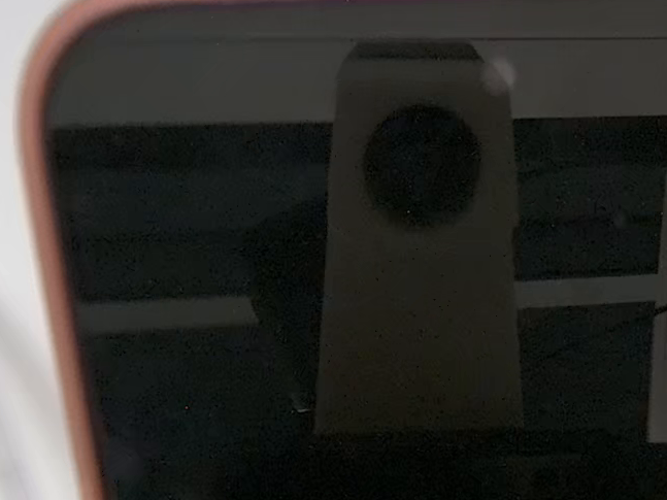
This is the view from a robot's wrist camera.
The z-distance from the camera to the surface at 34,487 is 14.2 cm.
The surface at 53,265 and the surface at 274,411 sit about 2.5 cm from each other.
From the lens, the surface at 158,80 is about 7.4 cm away.
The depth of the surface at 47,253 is 7.6 cm.
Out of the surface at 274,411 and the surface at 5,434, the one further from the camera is the surface at 5,434.
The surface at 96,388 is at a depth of 7.6 cm.
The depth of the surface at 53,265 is 7.6 cm.
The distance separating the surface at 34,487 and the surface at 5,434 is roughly 1.1 cm.
